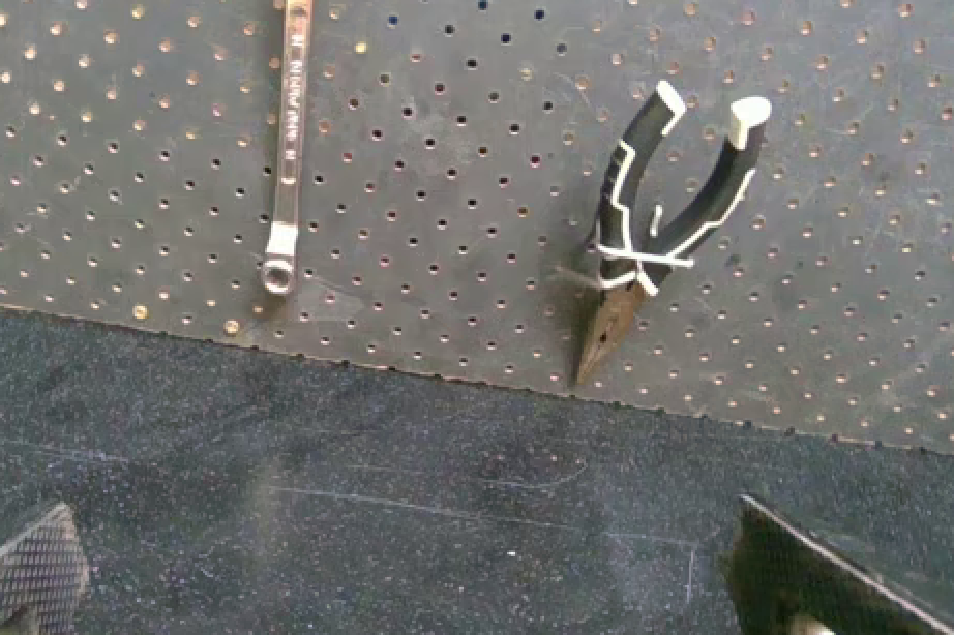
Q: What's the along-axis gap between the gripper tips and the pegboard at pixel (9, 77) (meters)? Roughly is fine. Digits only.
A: 0.27
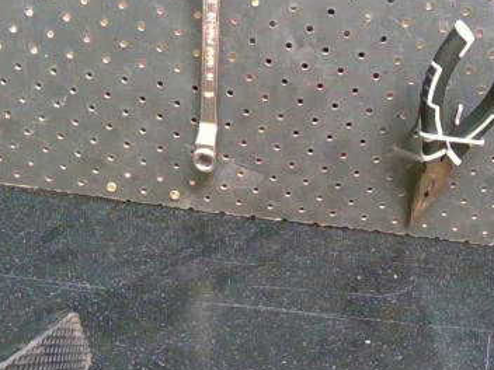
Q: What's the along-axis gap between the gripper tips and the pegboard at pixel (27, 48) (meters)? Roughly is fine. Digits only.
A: 0.26
